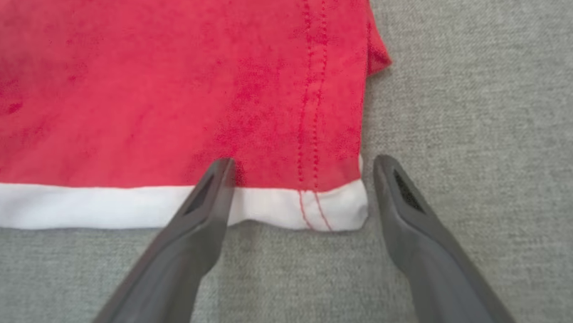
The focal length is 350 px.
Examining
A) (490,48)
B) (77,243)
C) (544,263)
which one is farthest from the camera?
(77,243)

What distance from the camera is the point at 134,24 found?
13.3 cm

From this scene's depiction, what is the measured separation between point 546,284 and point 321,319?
0.192ft

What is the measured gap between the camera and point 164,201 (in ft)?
0.395

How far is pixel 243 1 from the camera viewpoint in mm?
118

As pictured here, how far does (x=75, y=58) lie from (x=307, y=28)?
3.65 inches

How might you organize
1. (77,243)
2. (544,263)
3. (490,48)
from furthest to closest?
(77,243)
(490,48)
(544,263)

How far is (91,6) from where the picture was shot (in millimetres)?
135

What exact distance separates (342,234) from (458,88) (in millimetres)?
57

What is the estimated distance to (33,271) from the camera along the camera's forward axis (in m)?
0.126

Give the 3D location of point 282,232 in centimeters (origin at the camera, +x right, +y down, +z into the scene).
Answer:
(-0.1, 2.1, 10.5)

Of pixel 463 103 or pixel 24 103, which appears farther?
pixel 24 103

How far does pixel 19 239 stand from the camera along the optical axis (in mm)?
133

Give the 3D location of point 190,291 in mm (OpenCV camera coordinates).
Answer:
(-21, 29, 79)

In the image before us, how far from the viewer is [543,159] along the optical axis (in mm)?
91

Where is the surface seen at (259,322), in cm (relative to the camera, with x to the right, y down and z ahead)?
(-0.7, 4.4, 9.8)

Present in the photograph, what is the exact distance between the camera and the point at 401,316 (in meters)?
0.090

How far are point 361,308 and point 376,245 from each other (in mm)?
17

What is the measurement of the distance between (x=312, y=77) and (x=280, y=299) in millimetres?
66

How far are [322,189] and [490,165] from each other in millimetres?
48

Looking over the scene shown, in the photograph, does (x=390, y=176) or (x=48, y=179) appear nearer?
(x=390, y=176)

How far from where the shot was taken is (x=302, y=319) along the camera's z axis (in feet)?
0.313
